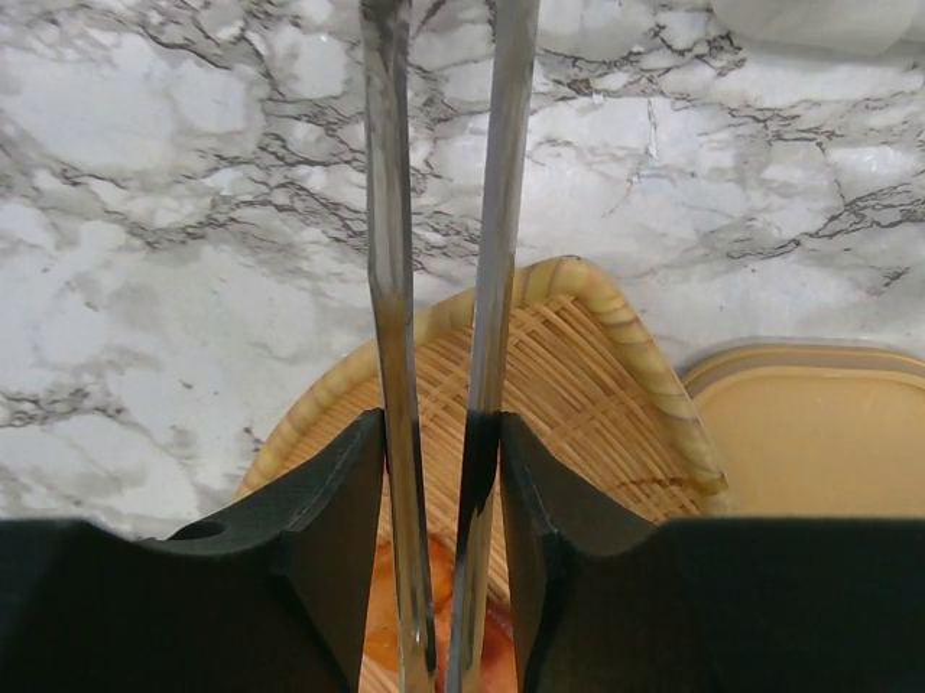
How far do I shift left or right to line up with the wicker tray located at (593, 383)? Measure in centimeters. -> 4.5 cm to the right
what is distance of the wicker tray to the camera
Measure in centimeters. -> 17.4 cm
